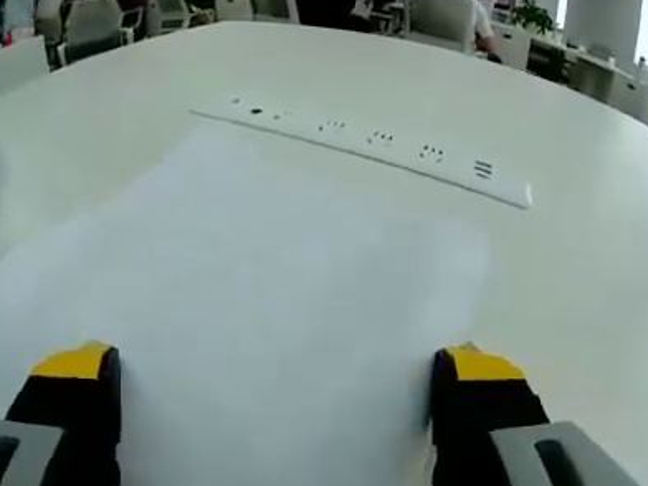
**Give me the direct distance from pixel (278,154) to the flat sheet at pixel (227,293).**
12.6 cm.

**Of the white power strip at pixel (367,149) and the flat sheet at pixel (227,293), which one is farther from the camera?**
The white power strip.

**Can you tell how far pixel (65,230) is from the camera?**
15.9 cm.

